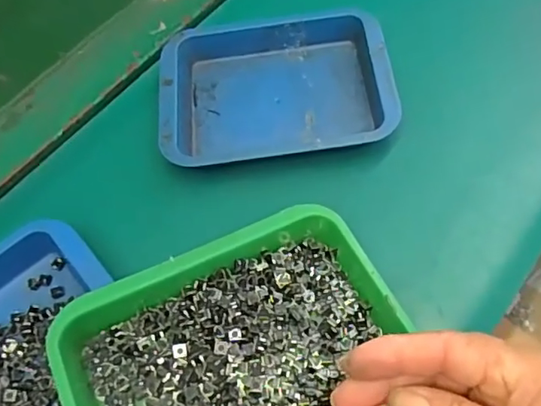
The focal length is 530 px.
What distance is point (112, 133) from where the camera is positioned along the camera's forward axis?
0.391 meters

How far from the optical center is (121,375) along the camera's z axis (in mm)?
275

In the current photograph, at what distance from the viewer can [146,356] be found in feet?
0.917

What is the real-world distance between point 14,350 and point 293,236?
169mm

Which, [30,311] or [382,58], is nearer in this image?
[30,311]

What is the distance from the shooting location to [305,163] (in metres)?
0.372

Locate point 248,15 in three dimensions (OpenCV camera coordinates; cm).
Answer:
(-1.7, -15.1, 43.2)

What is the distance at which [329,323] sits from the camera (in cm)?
29.1

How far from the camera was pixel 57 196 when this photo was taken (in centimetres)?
37.4

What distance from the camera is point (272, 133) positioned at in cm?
36.7

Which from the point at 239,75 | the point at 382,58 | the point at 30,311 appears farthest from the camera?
the point at 239,75

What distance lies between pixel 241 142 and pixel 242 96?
0.145 ft

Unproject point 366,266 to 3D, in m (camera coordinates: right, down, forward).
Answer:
(0.053, 0.035, 0.292)

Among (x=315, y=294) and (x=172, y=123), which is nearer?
(x=315, y=294)

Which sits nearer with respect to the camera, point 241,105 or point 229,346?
point 229,346

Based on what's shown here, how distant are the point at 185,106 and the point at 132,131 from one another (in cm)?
4.2

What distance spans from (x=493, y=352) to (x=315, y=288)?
0.120 m

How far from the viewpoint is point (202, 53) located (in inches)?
16.06

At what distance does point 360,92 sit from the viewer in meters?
0.376

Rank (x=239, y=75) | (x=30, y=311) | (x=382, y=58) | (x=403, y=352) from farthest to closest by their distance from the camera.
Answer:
(x=239, y=75) > (x=382, y=58) > (x=30, y=311) > (x=403, y=352)

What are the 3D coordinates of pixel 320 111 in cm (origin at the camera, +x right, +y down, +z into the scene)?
(3.5, -6.5, 37.4)

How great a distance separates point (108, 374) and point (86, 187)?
14.7cm

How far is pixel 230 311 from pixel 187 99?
171mm
